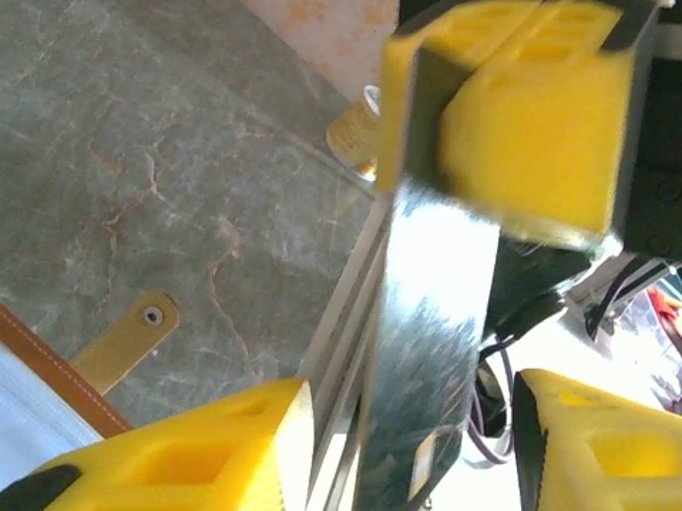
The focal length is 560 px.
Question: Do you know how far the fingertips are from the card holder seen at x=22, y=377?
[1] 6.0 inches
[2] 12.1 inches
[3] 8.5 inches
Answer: [3] 8.5 inches

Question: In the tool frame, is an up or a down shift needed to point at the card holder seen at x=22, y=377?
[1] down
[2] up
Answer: [1] down

